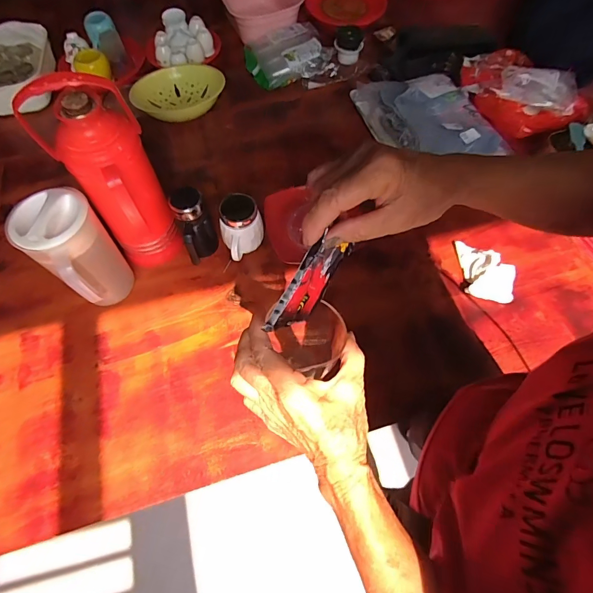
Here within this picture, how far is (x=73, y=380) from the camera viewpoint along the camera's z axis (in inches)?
28.01

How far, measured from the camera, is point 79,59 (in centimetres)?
100.9

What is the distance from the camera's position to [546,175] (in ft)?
0.968

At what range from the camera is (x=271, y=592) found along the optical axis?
1.004 meters

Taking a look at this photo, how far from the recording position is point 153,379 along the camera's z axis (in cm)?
70.6

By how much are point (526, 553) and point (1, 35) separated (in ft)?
5.117

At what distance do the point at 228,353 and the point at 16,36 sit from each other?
44.48 inches

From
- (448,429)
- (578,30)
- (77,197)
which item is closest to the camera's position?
(448,429)

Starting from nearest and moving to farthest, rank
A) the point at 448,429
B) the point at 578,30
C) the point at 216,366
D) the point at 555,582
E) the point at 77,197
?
the point at 555,582
the point at 448,429
the point at 77,197
the point at 216,366
the point at 578,30

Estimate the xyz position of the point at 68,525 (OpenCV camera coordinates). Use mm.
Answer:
(-373, 374, 611)

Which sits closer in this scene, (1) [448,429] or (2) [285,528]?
(1) [448,429]

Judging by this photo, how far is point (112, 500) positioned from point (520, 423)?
2.058 ft

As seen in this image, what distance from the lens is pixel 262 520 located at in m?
1.060

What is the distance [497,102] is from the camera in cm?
95.5

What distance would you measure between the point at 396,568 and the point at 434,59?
1165mm

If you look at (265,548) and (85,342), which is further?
(265,548)

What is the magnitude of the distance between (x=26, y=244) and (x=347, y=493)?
1.899 feet

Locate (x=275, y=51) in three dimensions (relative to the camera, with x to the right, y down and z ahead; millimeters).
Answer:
(-60, -688, 1071)

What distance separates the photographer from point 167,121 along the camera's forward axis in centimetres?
98.8

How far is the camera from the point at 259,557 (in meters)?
1.030

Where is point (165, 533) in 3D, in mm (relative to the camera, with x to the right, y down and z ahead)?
(-377, 678, 1078)

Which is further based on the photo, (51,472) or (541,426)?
(51,472)

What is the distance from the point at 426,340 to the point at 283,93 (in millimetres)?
766
